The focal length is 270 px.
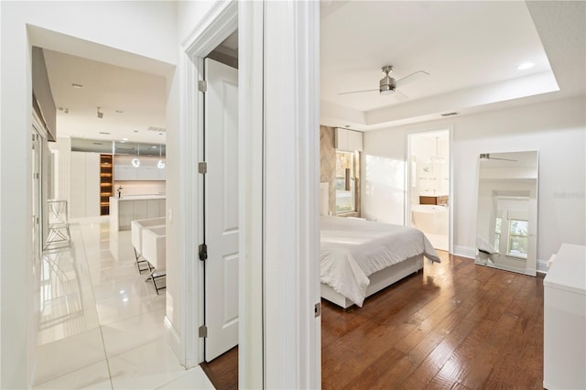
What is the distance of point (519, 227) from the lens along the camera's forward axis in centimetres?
404

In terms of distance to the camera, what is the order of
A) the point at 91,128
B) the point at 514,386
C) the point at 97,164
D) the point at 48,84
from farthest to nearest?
the point at 97,164 → the point at 91,128 → the point at 48,84 → the point at 514,386

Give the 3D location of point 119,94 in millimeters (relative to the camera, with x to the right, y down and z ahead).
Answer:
(-2751, -1590, 4246)

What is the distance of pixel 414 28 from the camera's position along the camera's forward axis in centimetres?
248

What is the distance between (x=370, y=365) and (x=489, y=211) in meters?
3.63

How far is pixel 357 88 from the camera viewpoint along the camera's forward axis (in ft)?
13.4

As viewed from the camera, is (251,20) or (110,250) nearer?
(251,20)

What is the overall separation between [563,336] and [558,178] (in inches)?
124

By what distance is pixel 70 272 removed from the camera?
3855 mm

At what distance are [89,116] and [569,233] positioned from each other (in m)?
8.59

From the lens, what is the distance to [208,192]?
191cm

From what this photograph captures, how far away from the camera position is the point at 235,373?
6.21ft

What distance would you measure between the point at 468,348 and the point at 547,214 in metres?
2.95

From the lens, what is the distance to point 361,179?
6359 mm

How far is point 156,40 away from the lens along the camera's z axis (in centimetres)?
186

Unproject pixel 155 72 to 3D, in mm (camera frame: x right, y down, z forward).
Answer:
(-1070, -949, 2080)

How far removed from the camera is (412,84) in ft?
12.8

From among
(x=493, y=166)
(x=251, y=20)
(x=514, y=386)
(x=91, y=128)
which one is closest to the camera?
(x=251, y=20)

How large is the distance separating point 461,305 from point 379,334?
117cm

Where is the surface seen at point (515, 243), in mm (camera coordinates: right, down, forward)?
(3352, 726, 4043)

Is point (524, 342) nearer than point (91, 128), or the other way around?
point (524, 342)

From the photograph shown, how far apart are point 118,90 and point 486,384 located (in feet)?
17.5

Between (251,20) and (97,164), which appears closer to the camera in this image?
(251,20)
